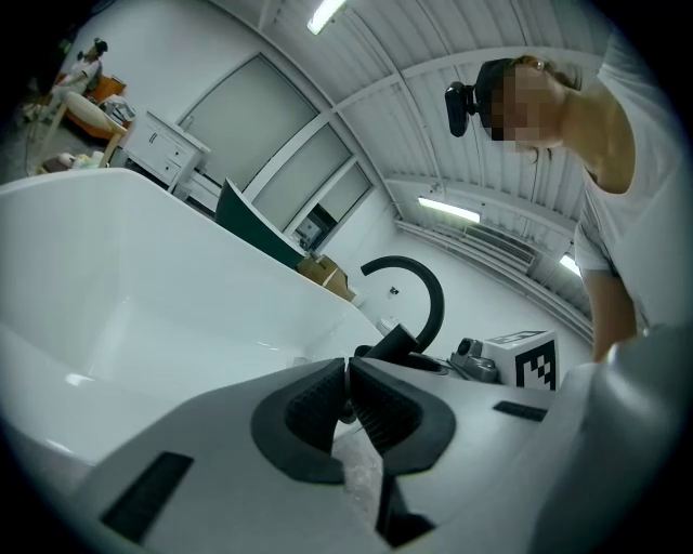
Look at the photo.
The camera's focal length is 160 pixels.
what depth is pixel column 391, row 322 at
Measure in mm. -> approximately 3015 millimeters
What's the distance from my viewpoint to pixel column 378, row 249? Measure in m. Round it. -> approximately 4.32 meters
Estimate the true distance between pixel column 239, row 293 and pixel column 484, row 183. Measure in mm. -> approximately 2988 millimeters
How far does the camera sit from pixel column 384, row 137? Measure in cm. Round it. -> approximately 234 centimeters
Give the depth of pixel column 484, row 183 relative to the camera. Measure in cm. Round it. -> approximately 170 centimeters
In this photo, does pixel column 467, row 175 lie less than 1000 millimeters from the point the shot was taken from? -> no
